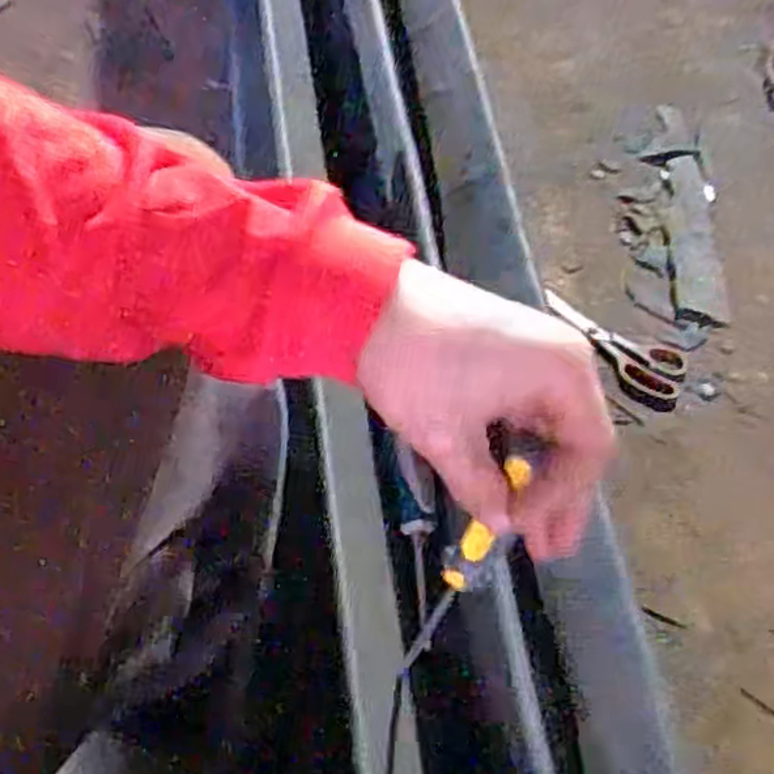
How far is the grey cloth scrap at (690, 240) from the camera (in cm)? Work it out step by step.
Endpoints: (680, 154), (704, 325)
Physical size ≈ 21.0 cm
Size in pixels = √((704 − 680)² + (325 − 154)²) = 173 px
Focal length ≈ 860 px
Distance from the camera = focal length × physical size / size in pixels = 860 × 21.0 / 173 = 104.4 cm
